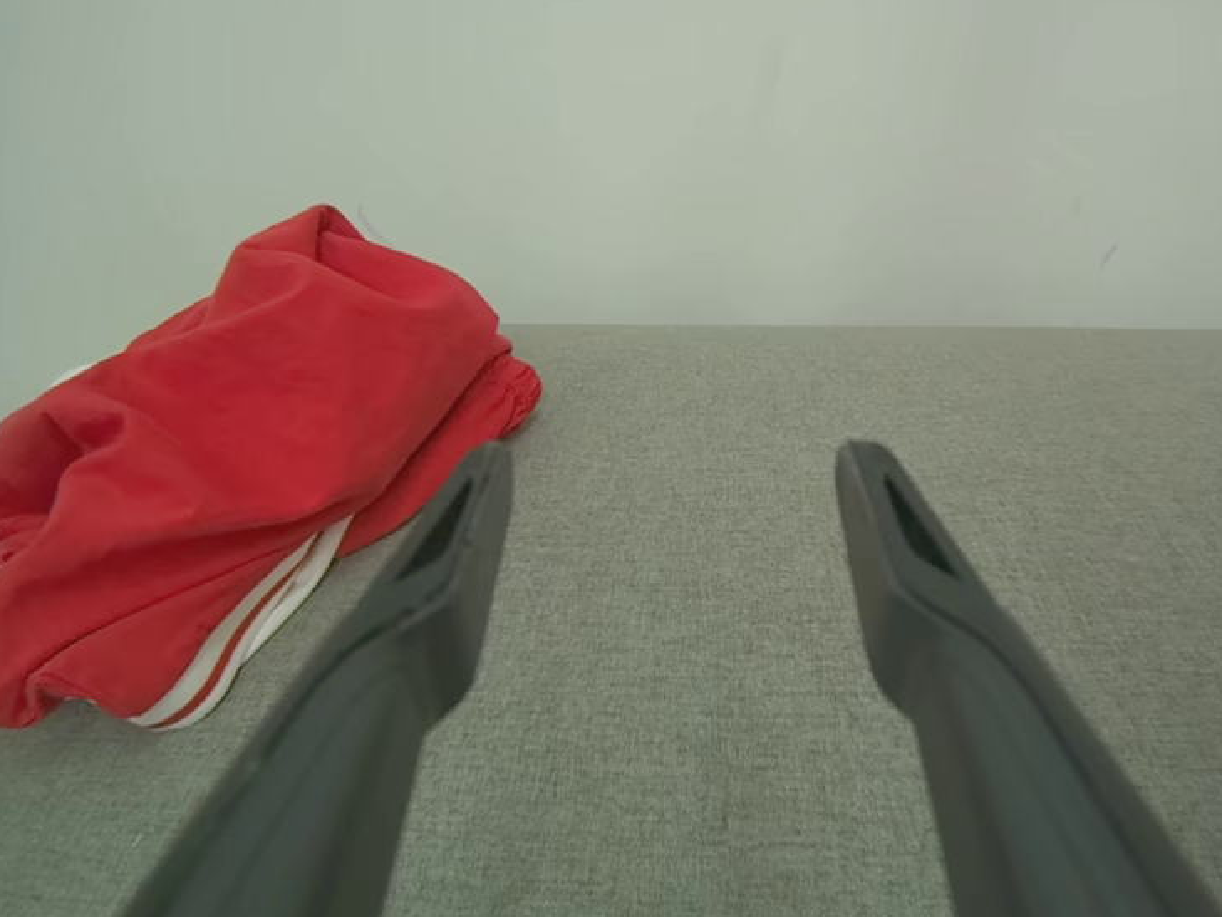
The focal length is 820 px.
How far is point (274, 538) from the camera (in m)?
0.248
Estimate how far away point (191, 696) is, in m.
0.225
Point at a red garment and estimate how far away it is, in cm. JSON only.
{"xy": [123, 538], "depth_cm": 21.6}
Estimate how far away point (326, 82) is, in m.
0.584
